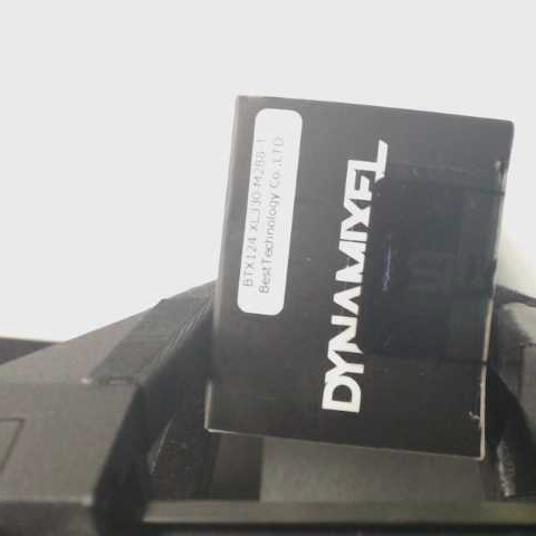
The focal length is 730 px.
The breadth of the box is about 4.8 cm.
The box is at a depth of 12.6 cm.
